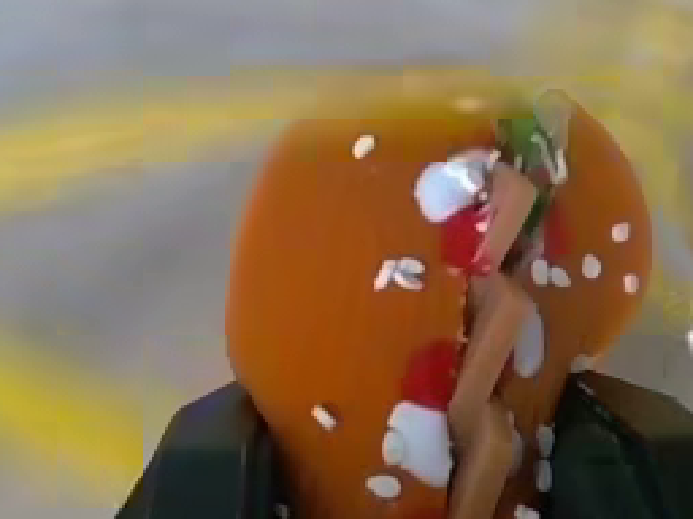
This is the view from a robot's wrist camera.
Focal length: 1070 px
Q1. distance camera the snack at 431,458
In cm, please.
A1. 7.0 centimeters

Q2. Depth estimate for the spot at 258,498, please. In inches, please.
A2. 2.7 inches

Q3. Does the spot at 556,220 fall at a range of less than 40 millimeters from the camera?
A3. no

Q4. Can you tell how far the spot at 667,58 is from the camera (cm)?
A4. 19.3 centimeters

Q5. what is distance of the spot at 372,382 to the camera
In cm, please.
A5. 7.3 centimeters

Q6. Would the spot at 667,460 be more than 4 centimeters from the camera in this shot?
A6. yes

